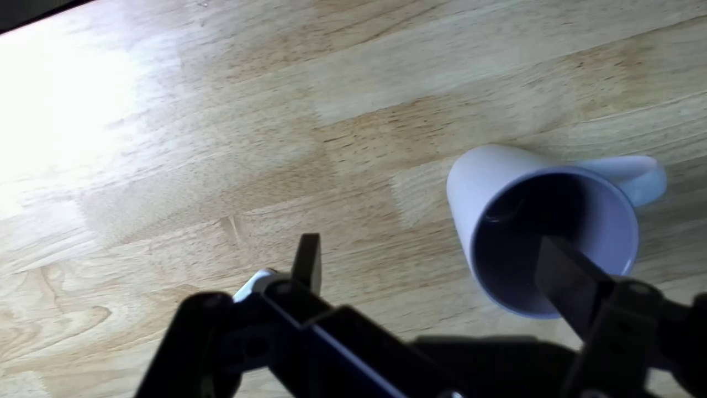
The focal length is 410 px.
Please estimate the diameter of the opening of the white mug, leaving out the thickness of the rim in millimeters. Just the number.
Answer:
77
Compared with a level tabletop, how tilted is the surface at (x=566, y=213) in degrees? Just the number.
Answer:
88
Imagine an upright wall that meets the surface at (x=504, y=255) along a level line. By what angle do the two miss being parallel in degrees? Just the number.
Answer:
3
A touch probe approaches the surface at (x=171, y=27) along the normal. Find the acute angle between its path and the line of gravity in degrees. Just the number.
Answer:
0
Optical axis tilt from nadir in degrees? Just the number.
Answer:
17
